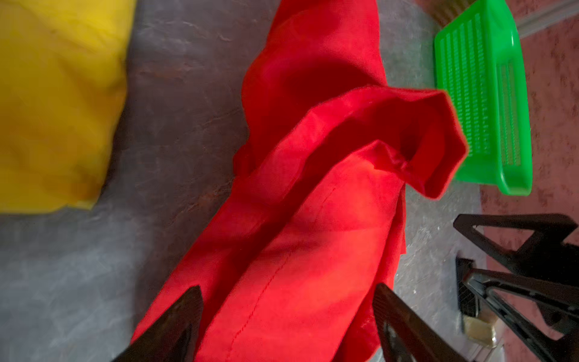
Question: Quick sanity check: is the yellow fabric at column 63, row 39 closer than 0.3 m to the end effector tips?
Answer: yes

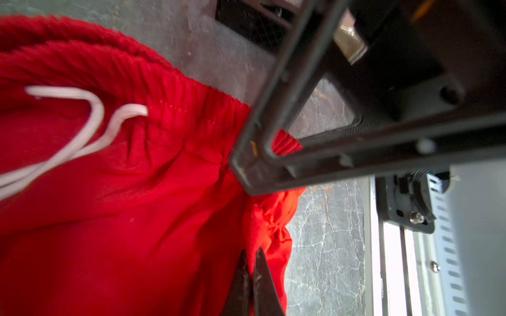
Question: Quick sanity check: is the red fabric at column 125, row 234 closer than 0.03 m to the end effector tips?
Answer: no

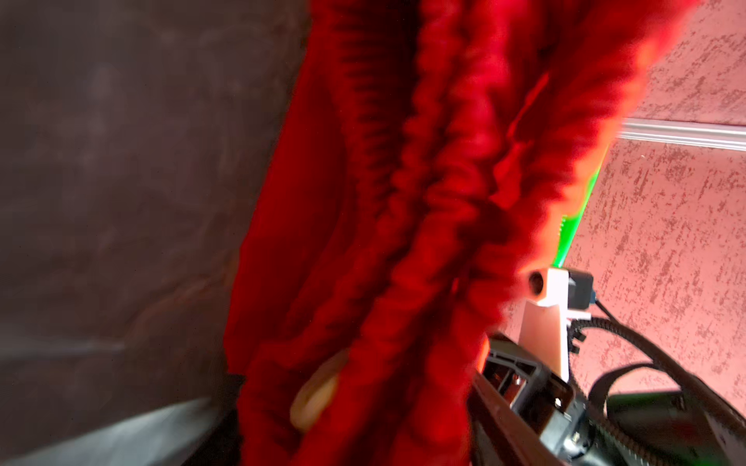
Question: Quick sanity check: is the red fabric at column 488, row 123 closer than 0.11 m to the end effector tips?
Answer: yes

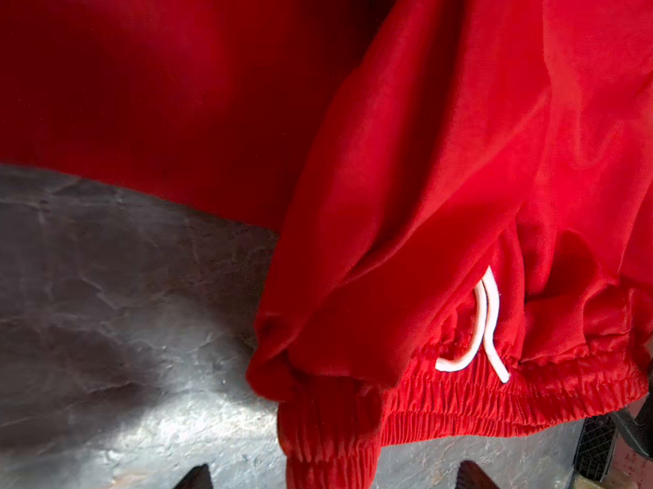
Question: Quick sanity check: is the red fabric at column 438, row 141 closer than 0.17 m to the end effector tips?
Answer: yes

